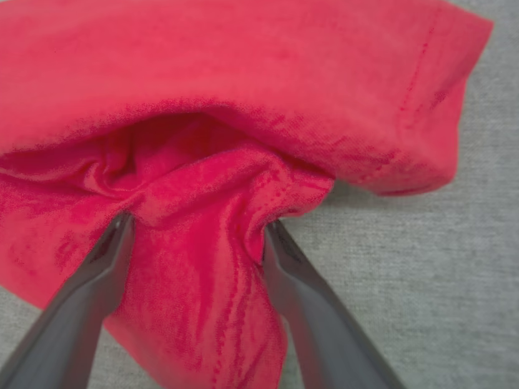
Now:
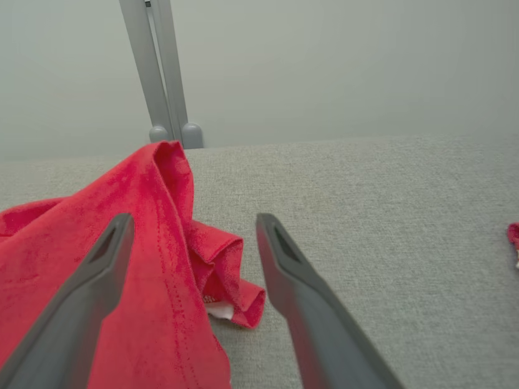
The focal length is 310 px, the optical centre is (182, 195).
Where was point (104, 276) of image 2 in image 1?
on the gripper
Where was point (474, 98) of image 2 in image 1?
out of view
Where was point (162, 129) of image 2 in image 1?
out of view
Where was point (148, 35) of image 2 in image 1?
out of view
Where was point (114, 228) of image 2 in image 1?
on the gripper
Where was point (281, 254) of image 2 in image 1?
on the gripper
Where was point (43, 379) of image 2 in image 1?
on the gripper
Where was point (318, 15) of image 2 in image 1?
out of view
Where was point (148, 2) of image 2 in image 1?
out of view
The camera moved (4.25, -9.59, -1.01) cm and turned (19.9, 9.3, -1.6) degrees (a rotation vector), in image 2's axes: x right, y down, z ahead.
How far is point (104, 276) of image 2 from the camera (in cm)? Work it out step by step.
Match in image 1: it moves with the camera, so can't triangulate
Depth by eye ≈ 8.2 cm
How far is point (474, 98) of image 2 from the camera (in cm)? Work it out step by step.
Match in image 1: out of view, so can't triangulate
Depth by eye ≈ 50.6 cm
